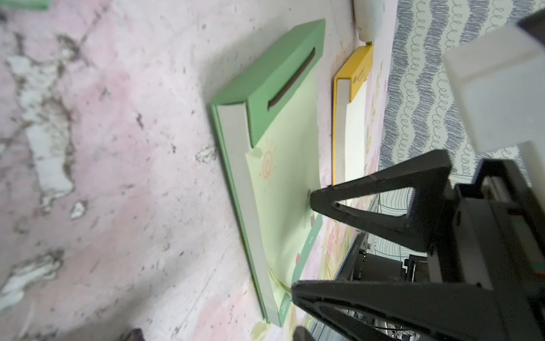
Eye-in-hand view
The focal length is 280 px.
camera depth of the spot at (232, 295):
143 mm
more remote of the spot at (518, 188) and the spot at (95, 96):
The spot at (518, 188)
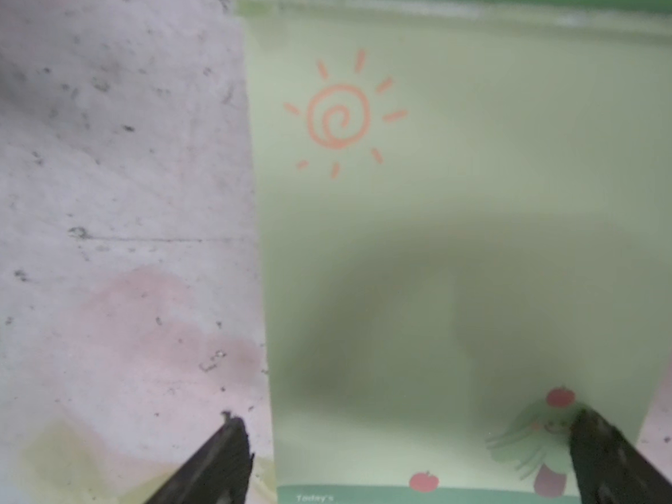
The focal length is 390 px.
camera depth of the spot at (171, 244):
104 mm
more remote of the spot at (6, 471) and the spot at (348, 313):
The spot at (6, 471)
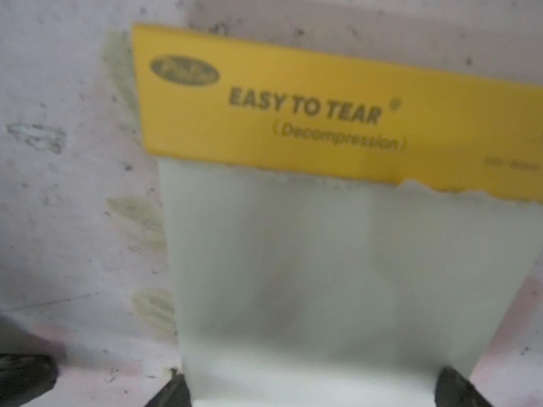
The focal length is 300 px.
camera depth of the spot at (113, 223):
93 mm
more remote of the spot at (3, 152) and the spot at (326, 138):
The spot at (3, 152)
